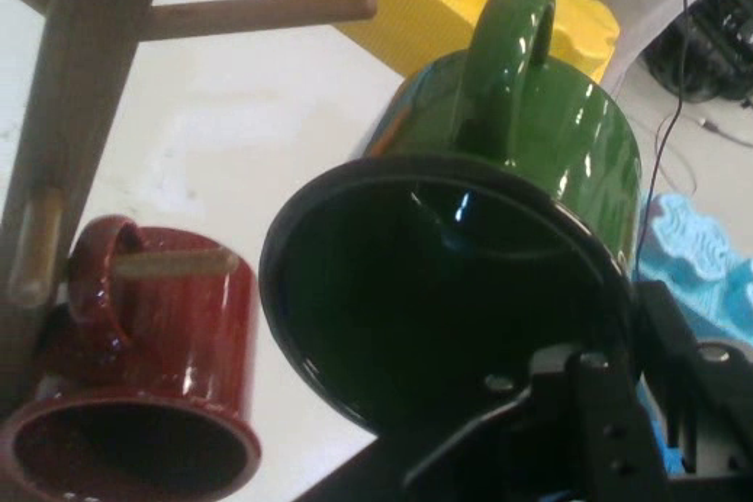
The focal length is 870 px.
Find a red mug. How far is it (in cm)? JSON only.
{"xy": [134, 424], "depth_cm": 42.3}
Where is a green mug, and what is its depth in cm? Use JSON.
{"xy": [437, 290], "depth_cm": 23.0}
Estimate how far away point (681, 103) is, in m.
1.94
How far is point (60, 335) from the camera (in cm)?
34.9
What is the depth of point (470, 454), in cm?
12.7
